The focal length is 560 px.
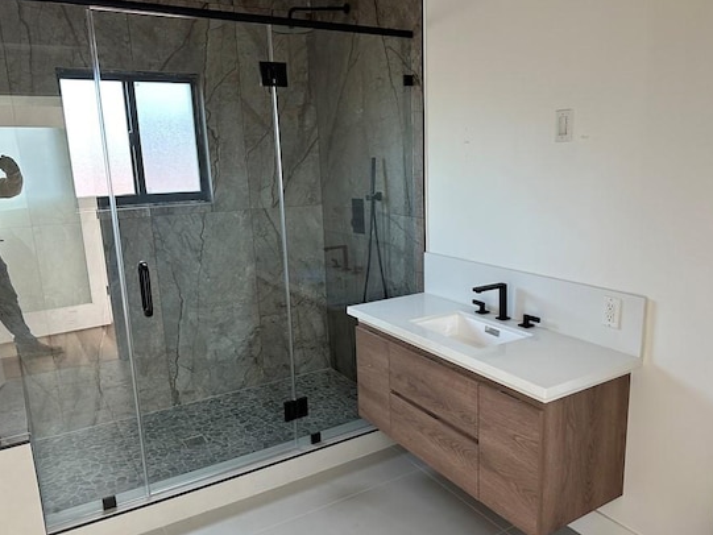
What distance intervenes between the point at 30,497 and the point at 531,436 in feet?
6.24

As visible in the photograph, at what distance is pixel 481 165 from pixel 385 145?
779 millimetres

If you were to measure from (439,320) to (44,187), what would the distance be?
209cm

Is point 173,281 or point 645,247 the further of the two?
point 173,281

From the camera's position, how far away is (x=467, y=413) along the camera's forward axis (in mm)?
1989

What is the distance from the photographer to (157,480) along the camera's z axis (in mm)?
2576

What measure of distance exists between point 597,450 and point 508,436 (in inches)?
13.3

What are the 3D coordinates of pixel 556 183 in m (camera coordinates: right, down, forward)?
(0.76, -0.32, 2.08)

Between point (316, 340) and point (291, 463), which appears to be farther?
point (316, 340)

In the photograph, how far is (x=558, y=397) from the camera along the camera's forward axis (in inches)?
66.9

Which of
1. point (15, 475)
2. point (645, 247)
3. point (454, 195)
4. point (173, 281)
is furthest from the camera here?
point (173, 281)

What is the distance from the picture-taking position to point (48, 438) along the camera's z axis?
9.39 feet

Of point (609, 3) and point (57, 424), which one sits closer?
point (609, 3)

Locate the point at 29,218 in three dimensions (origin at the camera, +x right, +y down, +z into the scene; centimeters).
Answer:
(-165, -25, 289)

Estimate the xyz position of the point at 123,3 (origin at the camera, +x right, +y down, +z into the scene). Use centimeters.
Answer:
(-93, -105, 228)

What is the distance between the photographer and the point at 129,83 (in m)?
3.02

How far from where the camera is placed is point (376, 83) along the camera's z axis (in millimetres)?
3049

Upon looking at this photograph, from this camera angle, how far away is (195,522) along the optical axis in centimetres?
244

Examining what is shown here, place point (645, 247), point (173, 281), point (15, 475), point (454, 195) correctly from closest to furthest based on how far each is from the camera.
point (645, 247) → point (15, 475) → point (454, 195) → point (173, 281)

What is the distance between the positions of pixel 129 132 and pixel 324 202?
3.85ft

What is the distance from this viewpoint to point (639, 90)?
1.76 m

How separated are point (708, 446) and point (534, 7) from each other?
164 cm

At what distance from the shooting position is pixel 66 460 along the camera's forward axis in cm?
275
